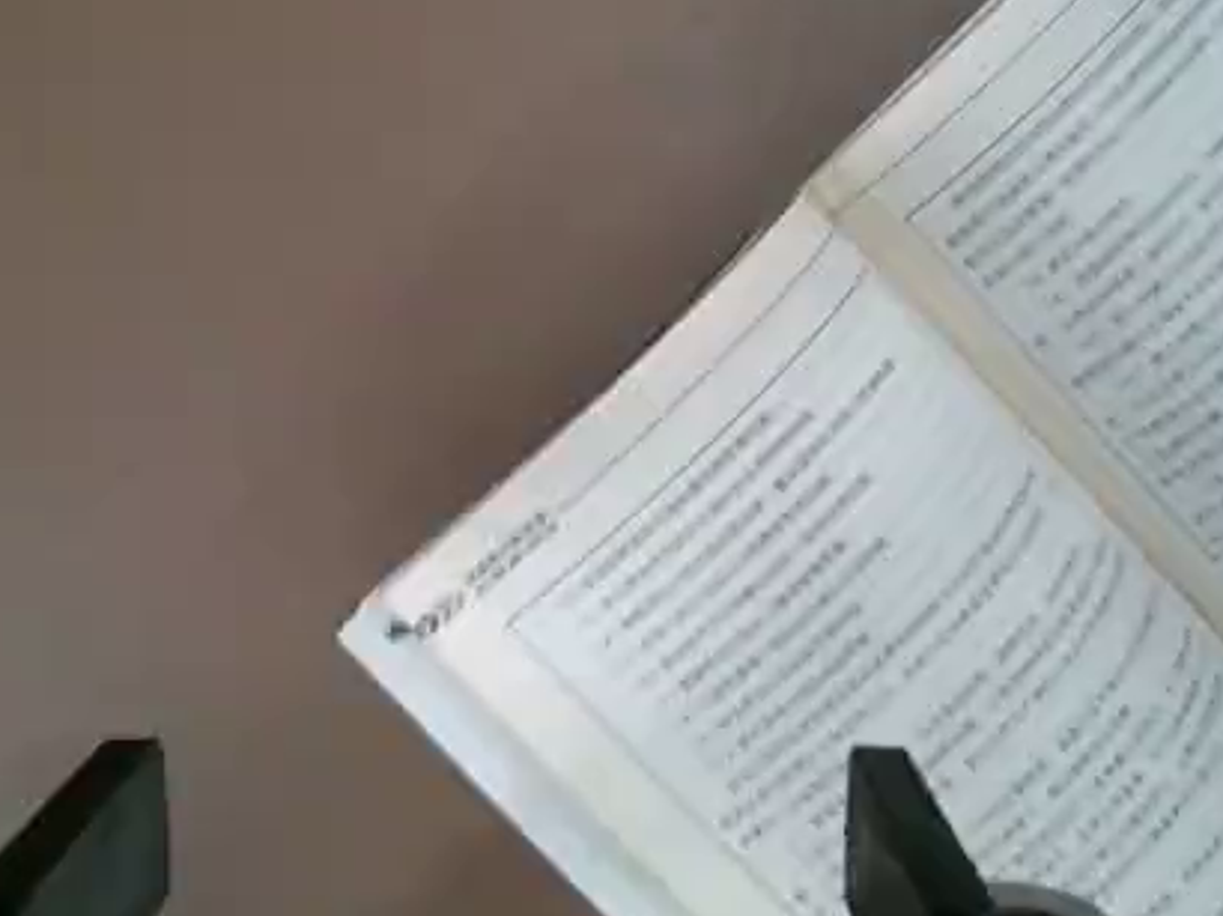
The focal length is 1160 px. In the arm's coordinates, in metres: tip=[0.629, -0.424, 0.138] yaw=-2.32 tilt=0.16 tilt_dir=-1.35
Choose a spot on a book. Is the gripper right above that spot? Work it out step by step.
Book: pixel (1078, 466)
Where the gripper would land: (503, 608)
Error right in the picture ≈ 0.146 m
Error up in the picture ≈ 0.031 m
Picture right, in the arm's axes = (cos(yaw), sin(yaw)) = (cos(-2.32), sin(-2.32)) = (-0.681, -0.732)
Picture up, in the arm's axes = (-sin(yaw), cos(yaw)) = (0.732, -0.681)
Move = error right × picture right + error up × picture up = 0.146 × (-0.681, -0.732) + 0.031 × (0.732, -0.681) = (-0.077, -0.128) m
New position = tip + move = (0.629, -0.424) + (-0.077, -0.128) = (0.552, -0.552) m
Length of the move = √((-0.077)² + (-0.128)²) = 0.149 m
Lined up (within 0.02 m)? 0.149 ≥ 0.02, so no
